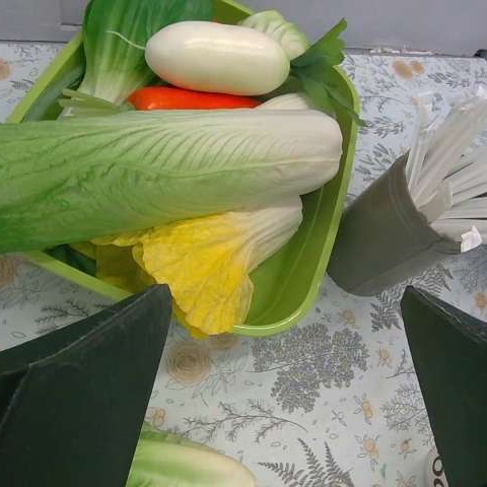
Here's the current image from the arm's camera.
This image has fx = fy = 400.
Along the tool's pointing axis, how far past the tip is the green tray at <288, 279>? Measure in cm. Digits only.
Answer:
15.0
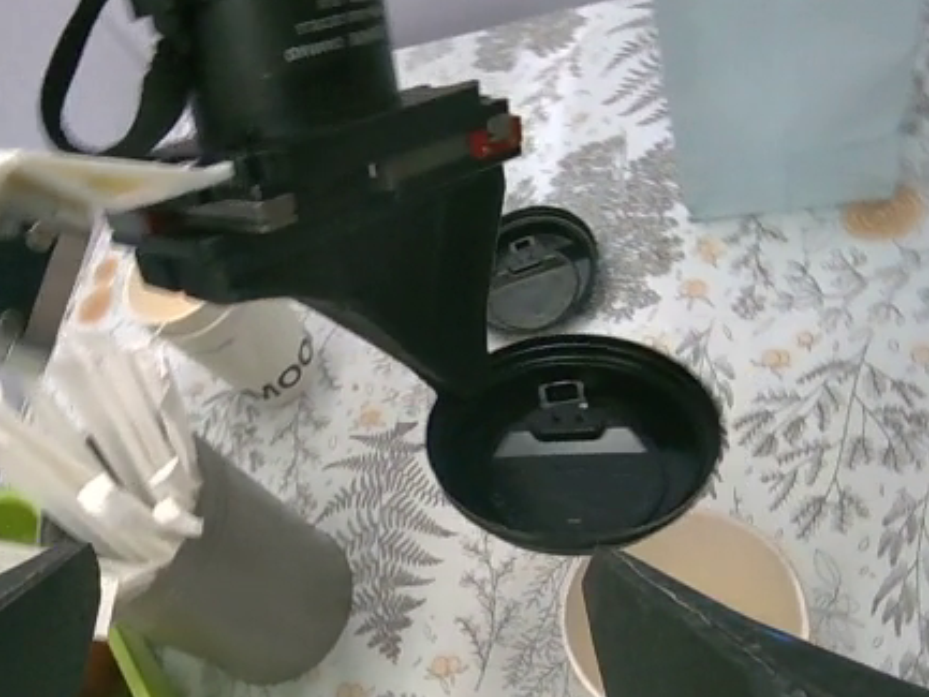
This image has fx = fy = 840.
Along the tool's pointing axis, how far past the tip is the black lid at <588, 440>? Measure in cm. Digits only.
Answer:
10.3
